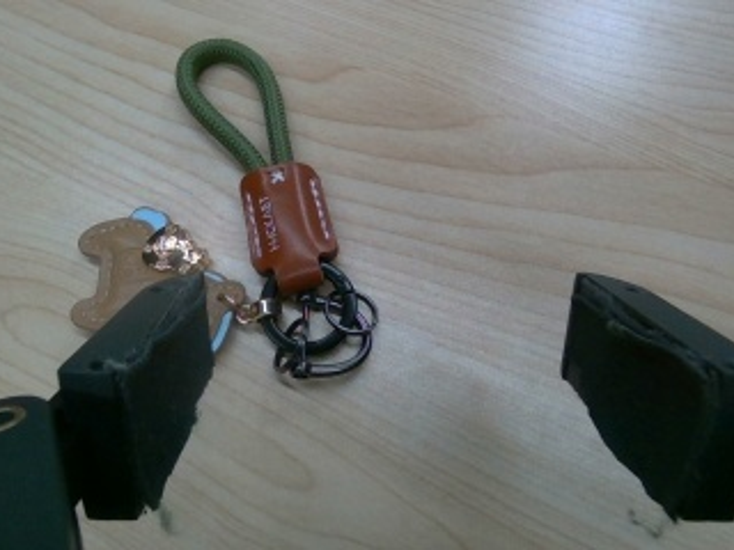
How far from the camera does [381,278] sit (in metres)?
0.149

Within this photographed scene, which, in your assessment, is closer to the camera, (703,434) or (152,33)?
(703,434)

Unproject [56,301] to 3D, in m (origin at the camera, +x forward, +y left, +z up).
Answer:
(0.146, 0.094, -0.008)

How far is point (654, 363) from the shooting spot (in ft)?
0.245

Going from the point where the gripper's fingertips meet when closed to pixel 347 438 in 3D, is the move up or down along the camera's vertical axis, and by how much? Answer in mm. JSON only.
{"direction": "down", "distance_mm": 35}

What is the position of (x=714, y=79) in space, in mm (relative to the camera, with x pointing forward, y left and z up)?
(181, -123, 70)

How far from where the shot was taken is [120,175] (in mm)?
163

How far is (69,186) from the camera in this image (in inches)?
6.35

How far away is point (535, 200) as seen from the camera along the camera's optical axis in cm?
16.0

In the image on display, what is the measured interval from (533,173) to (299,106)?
0.083 m

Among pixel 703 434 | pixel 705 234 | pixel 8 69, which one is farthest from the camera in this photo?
pixel 8 69

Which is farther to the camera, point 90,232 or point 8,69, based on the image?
point 8,69

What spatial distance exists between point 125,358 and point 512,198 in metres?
0.129

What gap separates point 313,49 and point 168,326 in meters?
0.143

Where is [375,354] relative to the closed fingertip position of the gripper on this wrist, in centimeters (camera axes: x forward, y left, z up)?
(2.8, 0.2, -1.4)

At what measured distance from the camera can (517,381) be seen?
138 mm

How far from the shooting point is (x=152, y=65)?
18.2 cm

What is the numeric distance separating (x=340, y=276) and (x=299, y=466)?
0.052 metres

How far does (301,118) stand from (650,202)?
11.7cm

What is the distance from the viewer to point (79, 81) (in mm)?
179

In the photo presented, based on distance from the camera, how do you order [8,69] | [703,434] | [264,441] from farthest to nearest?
[8,69] > [264,441] > [703,434]

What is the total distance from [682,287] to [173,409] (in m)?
0.144

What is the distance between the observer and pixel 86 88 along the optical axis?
17.8 cm

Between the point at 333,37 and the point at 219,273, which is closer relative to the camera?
the point at 219,273

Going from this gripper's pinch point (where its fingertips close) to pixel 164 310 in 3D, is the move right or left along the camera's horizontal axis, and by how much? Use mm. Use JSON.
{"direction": "left", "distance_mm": 37}

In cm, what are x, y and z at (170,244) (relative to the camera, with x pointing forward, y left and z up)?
(14.7, 5.9, 0.9)

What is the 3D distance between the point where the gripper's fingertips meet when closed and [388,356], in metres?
0.031
